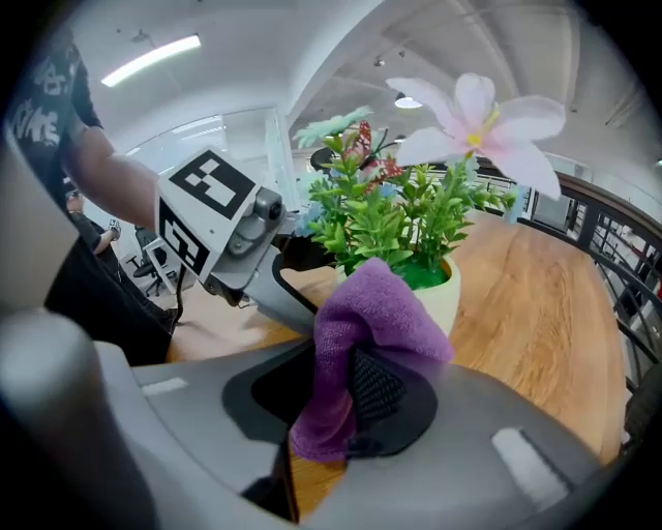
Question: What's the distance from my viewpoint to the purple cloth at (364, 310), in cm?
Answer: ~9.4 cm

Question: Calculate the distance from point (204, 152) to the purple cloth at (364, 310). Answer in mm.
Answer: ~170 mm

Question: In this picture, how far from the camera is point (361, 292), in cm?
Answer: ~9.6 cm

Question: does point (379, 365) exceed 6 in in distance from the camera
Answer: no

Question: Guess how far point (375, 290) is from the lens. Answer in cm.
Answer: ~9.5 cm

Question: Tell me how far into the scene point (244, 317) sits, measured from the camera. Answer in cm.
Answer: ~20.1 cm

